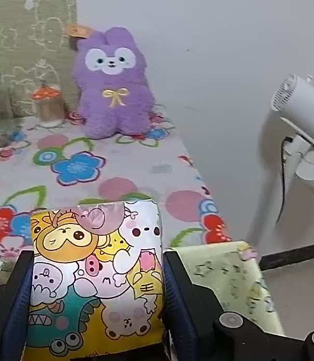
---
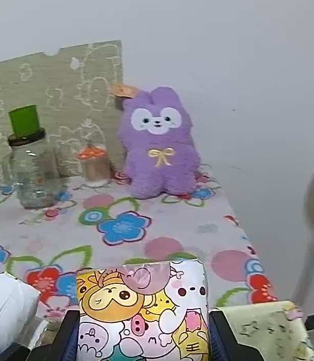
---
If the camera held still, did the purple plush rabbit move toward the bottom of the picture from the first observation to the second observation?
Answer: Yes.
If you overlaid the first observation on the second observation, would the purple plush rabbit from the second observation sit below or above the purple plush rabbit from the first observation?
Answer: Below.
